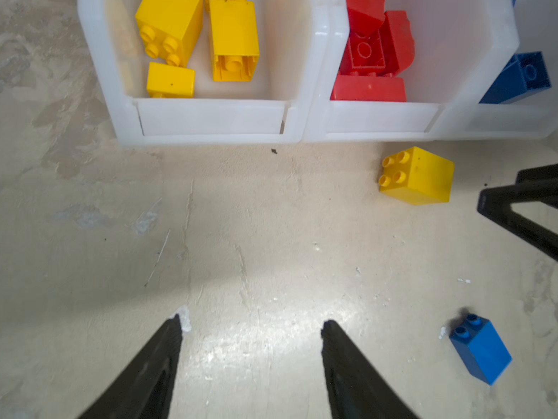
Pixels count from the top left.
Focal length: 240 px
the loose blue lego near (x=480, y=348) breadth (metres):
0.04
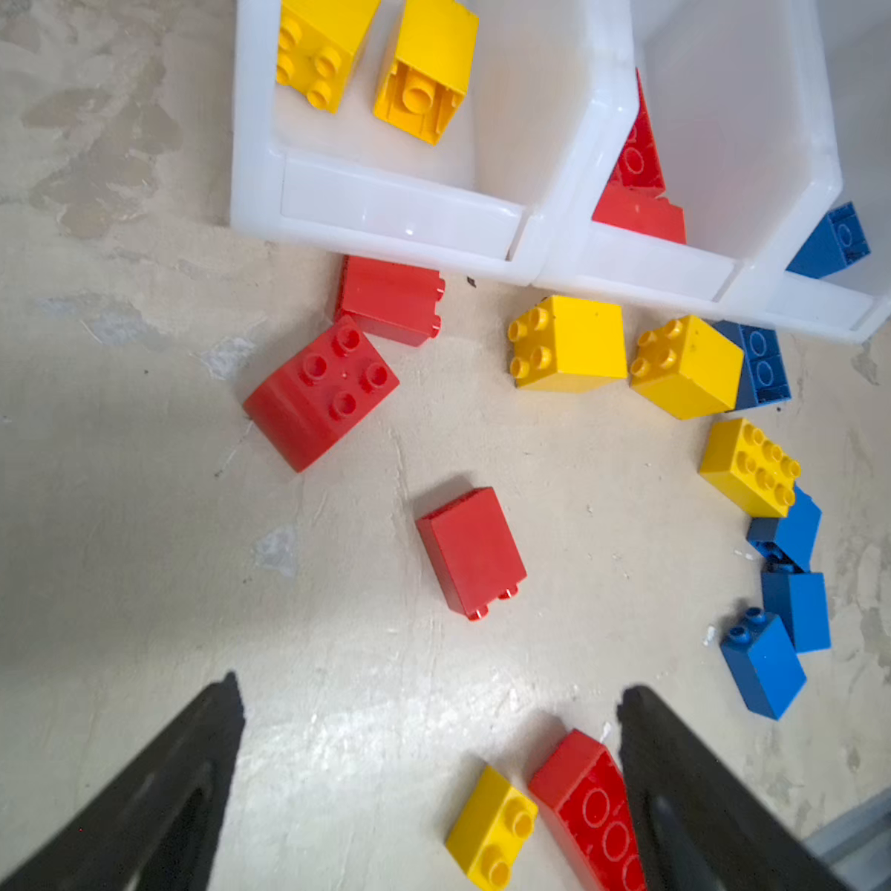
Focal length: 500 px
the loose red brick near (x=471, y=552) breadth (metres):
0.03
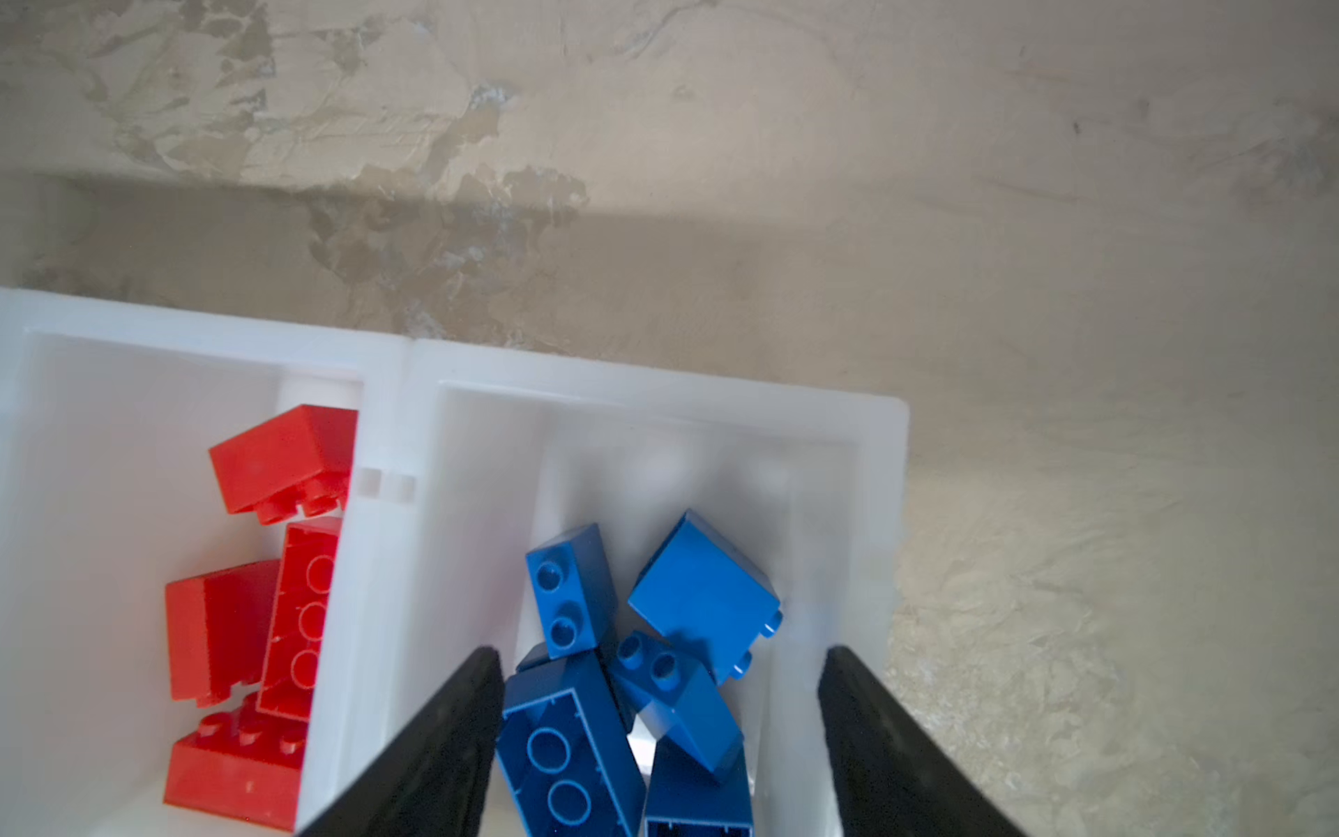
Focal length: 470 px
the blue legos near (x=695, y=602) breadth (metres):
0.04
